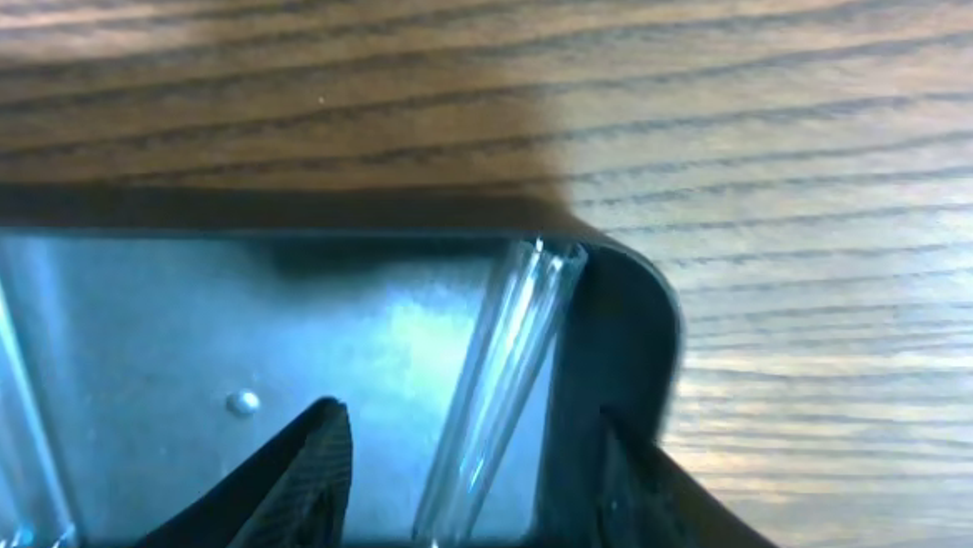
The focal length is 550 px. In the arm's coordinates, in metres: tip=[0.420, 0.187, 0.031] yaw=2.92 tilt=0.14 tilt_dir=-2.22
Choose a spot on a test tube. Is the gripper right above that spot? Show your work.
Test tube: pixel (538, 269)
Where the gripper would land: (458, 331)
Gap right in the image ≈ 0.019 m
Gap up in the image ≈ 0.018 m
Image right, in the arm's axes = (cos(yaw), sin(yaw)) = (cos(2.92), sin(2.92)) = (-0.976, 0.220)
Image up, in the arm's axes = (-sin(yaw), cos(yaw)) = (-0.220, -0.976)
Move = gap right · image right + gap up · image up = 0.019 · (-0.976, 0.220) + 0.018 · (-0.220, -0.976) = (-0.023, -0.013) m
Goal = tip + move = (0.420, 0.187) + (-0.023, -0.013) = (0.397, 0.174) m
Distance to move = √((-0.023)² + (-0.013)²) = 0.026 m
Lined up (within 0.02 m)? 0.026 ≥ 0.02, so no
